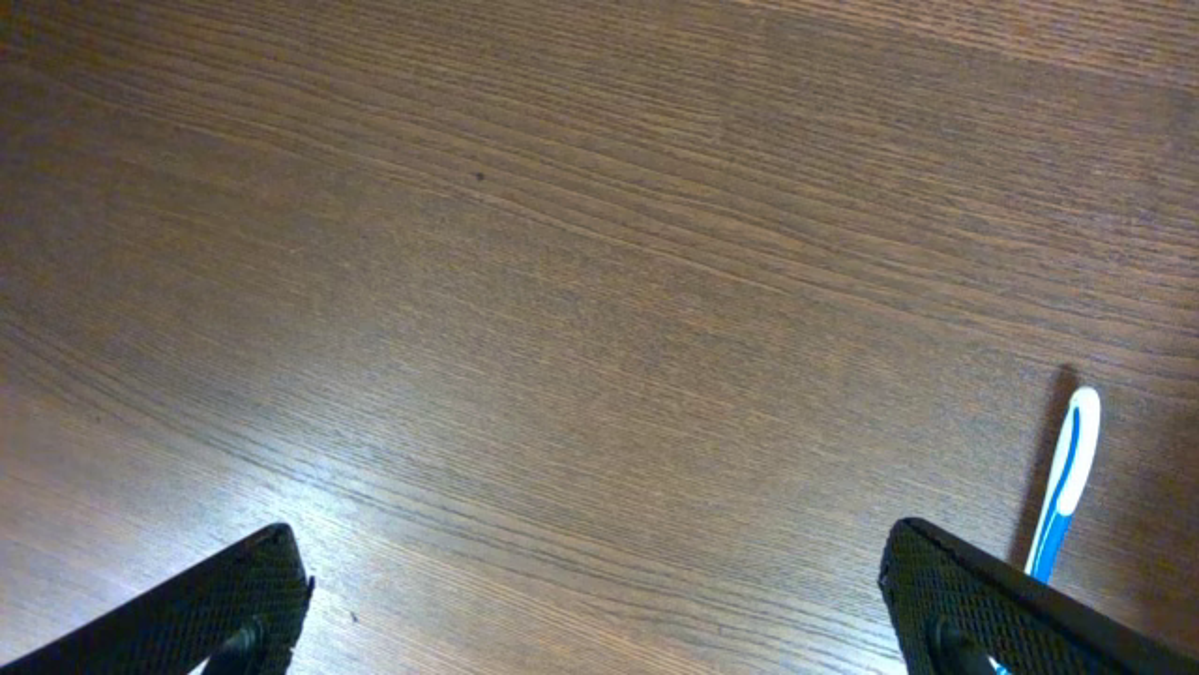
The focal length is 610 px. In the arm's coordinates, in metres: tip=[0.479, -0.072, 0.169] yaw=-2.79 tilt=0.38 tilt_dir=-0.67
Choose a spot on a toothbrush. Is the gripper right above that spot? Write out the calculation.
Toothbrush: at (1080, 428)
Going straight down, the gripper lands at: (682, 364)
Error right in the picture ~ 0.153 m
Error up in the picture ~ -0.017 m
Picture right, in the arm's axes = (cos(yaw), sin(yaw)) = (cos(-2.79), sin(-2.79)) = (-0.939, -0.344)
Picture up, in the arm's axes = (-sin(yaw), cos(yaw)) = (0.344, -0.939)
Move = error right * picture right + error up * picture up = 0.153 * (-0.939, -0.344) + (-0.017) * (0.344, -0.939) = (-0.150, -0.037) m
New position = tip + move = (0.479, -0.072) + (-0.150, -0.037) = (0.329, -0.109) m
Length of the move = sqrt((-0.150)**2 + (-0.037)**2) = 0.154 m
Lined up (within 0.02 m)? 0.154 >= 0.02, so no
